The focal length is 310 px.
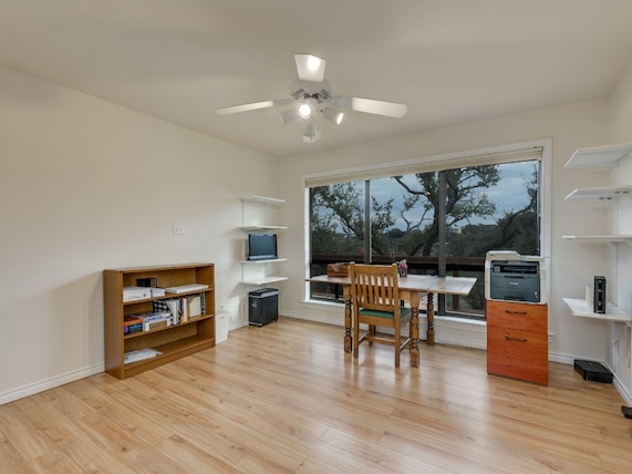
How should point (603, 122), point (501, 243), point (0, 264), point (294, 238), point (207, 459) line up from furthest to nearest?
point (294, 238)
point (501, 243)
point (603, 122)
point (0, 264)
point (207, 459)

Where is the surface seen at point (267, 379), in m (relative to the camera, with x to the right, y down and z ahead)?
(-0.42, 1.23, 2.69)

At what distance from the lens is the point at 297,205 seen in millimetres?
4736

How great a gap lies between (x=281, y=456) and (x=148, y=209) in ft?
8.61

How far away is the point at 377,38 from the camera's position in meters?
1.97

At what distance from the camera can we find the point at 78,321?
2699 mm

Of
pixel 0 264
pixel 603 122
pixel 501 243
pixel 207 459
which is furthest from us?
pixel 501 243

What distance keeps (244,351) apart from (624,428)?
10.1 feet

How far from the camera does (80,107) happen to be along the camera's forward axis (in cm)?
271

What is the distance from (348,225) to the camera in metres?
4.53

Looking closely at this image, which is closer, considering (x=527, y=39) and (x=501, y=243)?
(x=527, y=39)

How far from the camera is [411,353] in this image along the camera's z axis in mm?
2975

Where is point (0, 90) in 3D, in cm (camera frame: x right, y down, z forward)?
(-232, -108, 230)

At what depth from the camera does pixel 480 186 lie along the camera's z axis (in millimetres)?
3517

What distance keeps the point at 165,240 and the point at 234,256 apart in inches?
39.2

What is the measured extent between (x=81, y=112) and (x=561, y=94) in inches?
167

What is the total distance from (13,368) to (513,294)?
4019mm

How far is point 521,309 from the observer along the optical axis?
8.55 feet

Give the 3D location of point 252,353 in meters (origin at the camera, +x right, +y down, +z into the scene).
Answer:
(-0.66, 1.23, 3.28)

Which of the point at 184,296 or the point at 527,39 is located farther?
the point at 184,296

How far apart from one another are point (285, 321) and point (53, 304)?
269 centimetres

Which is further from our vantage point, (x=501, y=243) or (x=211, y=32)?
(x=501, y=243)

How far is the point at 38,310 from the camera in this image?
8.10 feet
